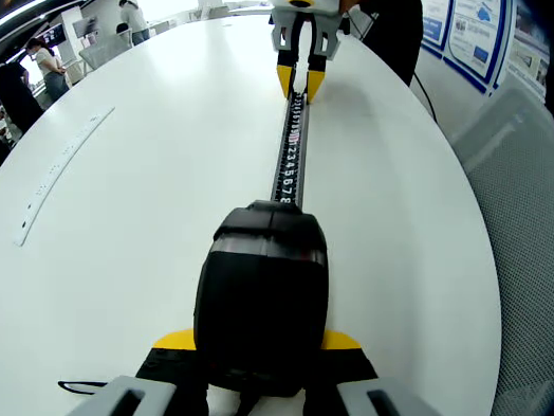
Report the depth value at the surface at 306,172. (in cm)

20.5 cm

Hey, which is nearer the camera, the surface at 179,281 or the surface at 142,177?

the surface at 179,281

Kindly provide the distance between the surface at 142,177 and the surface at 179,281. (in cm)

12.5 cm

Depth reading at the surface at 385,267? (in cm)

15.2 cm

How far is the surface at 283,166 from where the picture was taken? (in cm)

20.4 cm

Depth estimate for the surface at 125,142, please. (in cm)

23.9 cm

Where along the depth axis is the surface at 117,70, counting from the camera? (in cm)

50.1 cm

